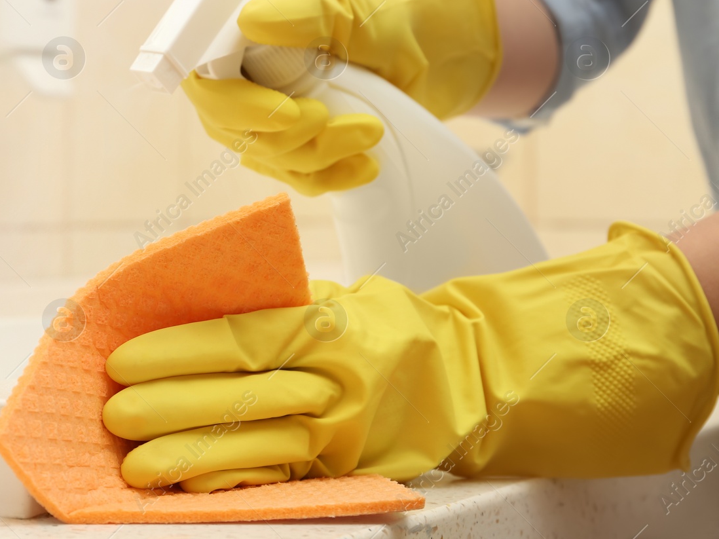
Operator: What is the distance between the orange cleaning cloth near (129, 311) and the yellow rubber glove near (376, 38), measured point to point?
Robot: 24.3 cm
Operator: Please tell me the depth of the yellow rubber glove near (376, 38) as seen from the camera.
Robot: 71.0 cm
Operator: What depth would a depth sensor at the camera report for the orange cleaning cloth near (129, 311)?
Robot: 53.4 cm
